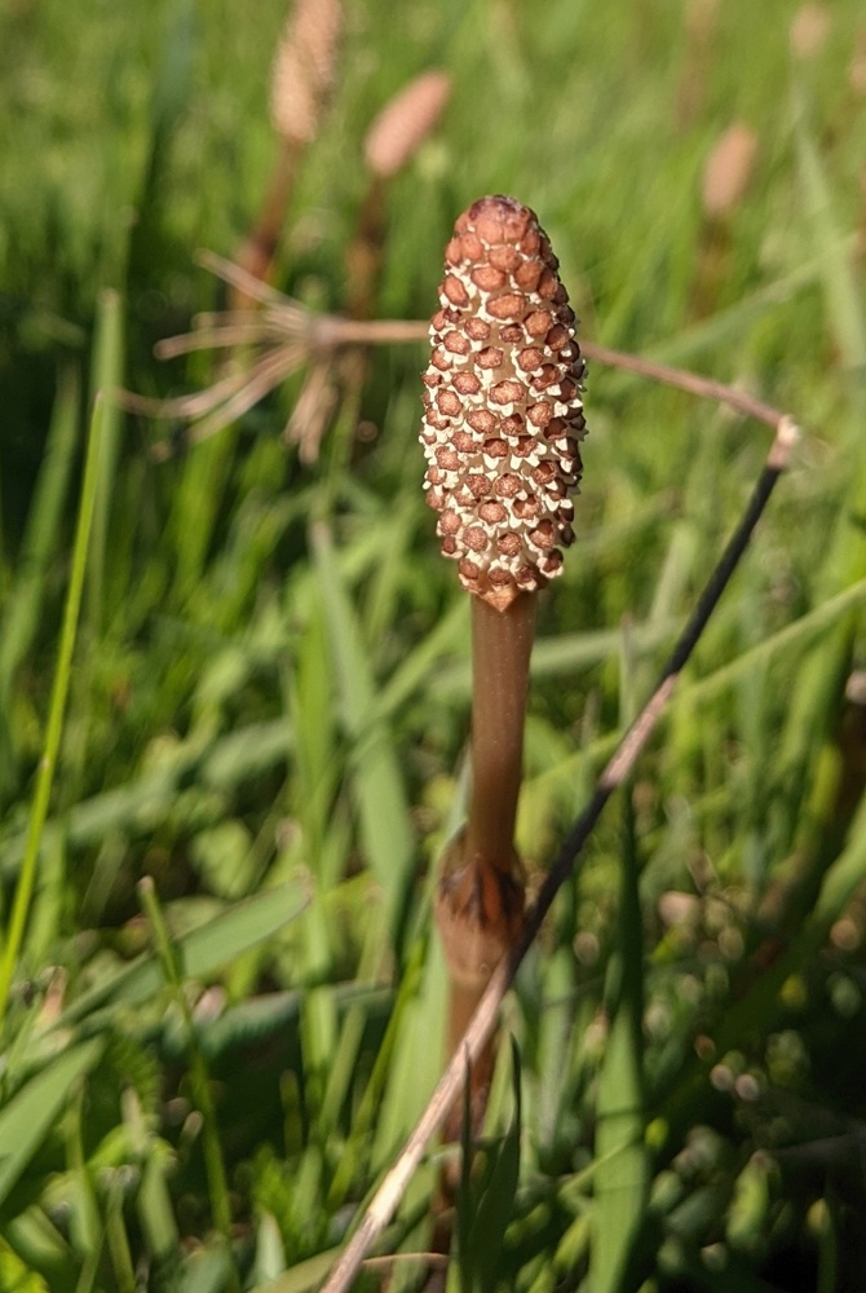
Question: Find the true width of the brown stem at (487,835). Report lengths in mm. Roughly is fine.
Answer: roughly 4 mm

Question: The sunlit grass blade at (621,1097) — depth (mm)? Roughly is fine.
Answer: roughly 152 mm

